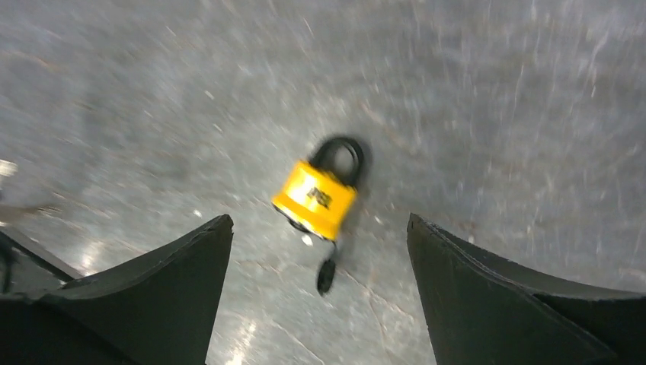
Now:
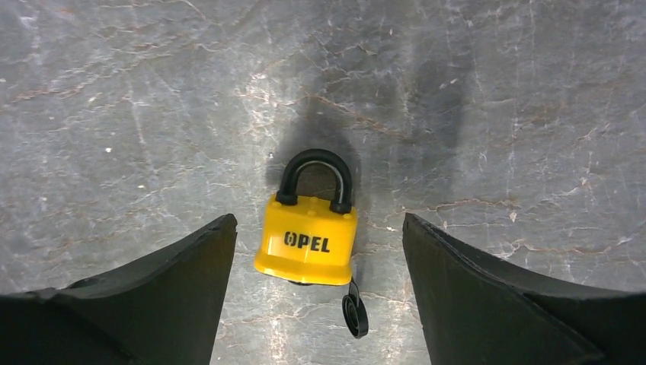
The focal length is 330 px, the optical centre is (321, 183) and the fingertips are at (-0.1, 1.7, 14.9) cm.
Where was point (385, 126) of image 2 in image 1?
[398, 139]
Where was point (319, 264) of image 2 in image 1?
[318, 215]
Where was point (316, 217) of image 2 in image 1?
[329, 179]
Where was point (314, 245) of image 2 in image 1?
[320, 198]
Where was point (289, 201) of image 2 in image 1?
[315, 163]
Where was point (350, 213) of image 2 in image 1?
[352, 187]
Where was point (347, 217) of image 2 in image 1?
[350, 189]
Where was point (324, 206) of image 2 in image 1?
[337, 177]
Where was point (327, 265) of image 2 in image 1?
[324, 218]
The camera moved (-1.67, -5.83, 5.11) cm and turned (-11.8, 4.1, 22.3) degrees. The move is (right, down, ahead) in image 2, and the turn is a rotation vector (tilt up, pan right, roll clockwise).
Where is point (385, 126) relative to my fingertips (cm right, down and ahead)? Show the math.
Match in image 1: (398, 139)
Lens distortion: small
Corrected for the turn = (398, 139) rotated by (11.8, -4.1, -22.3) degrees = (341, 46)
Shift in y = 46 − 126 = -80 px
Pixels from centre = 46 − 183 = -137 px
Depth = (focal length × move down − pixels from centre × move ahead) ÷ shift = (330 × (-5.83) − (-137) × 5.11) ÷ (-80) = (-1923.9 − (-700.07)) ÷ (-80) = -1223.83 ÷ (-80) = 15.3 cm
Right of the camera = (x − centre x) × depth ÷ focal length = (385 − 321) × 15.3 ÷ 330 = 3.0 cm
Down from the camera = (y − centre y) × depth ÷ focal length = (126 − 183) × 15.3 ÷ 330 = -2.6 cm
From the fingertips = (right, down, depth) − fingertips = (3.0, -2.6, 15.3) − (-0.1, 1.7, 14.9) = (3.1, -4.3, 0.4) cm
Would the fingertips close on that exact spot? no
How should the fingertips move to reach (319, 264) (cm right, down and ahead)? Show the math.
Match in image 1: (318, 215)
Lens distortion: small
Corrected for the turn = (318, 215) rotated by (11.8, -4.1, -22.3) degrees = (294, 152)
Shift in y = 152 − 264 = -112 px
Pixels from centre = 152 − 183 = -31 px
Depth = (focal length × move down − pixels from centre × move ahead) ÷ shift = (330 × (-5.83) − (-31) × 5.11) ÷ (-112) = (-1923.9 − (-158.41)) ÷ (-112) = -1765.49 ÷ (-112) = 15.8 cm
Right of the camera = (x − centre x) × depth ÷ focal length = (319 − 321) × 15.8 ÷ 330 = -0.1 cm
Down from the camera = (y − centre y) × depth ÷ focal length = (264 − 183) × 15.8 ÷ 330 = 3.9 cm
From the fingertips = (right, down, depth) − fingertips = (-0.1, 3.9, 15.8) − (-0.1, 1.7, 14.9) = (0.0, 2.2, 0.9) cm
Would the fingertips close on that exact spot? no
